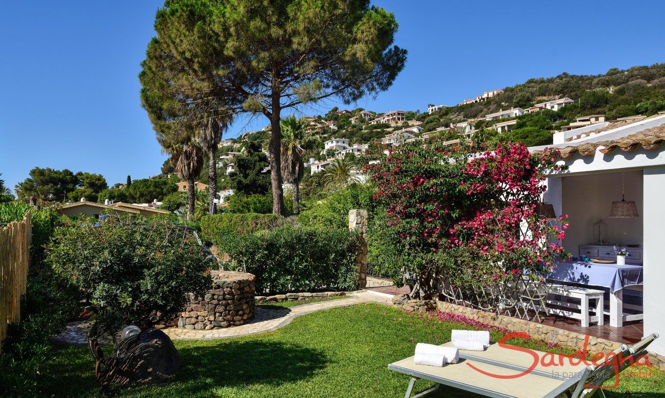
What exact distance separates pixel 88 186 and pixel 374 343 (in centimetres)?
7586

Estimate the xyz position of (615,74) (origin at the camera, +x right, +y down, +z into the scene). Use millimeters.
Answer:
(46966, -20609, 68375)

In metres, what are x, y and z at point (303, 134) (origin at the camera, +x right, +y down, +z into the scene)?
(-2.15, -4.80, 30.61)

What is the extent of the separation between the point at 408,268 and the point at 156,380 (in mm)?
5498

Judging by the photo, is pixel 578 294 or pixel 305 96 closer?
pixel 578 294

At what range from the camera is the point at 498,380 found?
3846 millimetres

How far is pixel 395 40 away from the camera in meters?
18.5

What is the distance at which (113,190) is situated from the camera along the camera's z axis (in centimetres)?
6438

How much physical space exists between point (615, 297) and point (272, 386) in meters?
5.82

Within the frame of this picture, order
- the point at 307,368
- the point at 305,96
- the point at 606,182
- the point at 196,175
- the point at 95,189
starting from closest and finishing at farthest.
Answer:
the point at 307,368
the point at 606,182
the point at 305,96
the point at 196,175
the point at 95,189

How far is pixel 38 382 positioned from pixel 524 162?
7.68 m

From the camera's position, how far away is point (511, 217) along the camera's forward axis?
759 cm

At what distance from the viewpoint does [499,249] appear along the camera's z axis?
24.5 feet

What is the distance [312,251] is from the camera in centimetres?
1148

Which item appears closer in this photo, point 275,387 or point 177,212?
point 275,387

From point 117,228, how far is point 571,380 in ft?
16.0

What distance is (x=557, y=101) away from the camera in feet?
207

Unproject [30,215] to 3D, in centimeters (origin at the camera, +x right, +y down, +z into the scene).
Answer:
(-682, 37, 930)

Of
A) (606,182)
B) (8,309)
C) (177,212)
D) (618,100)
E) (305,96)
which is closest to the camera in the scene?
(8,309)

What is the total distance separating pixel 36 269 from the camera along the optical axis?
25.8ft

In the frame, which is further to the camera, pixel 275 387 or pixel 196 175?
pixel 196 175

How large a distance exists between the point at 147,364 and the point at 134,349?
0.29m

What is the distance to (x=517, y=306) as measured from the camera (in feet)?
25.1
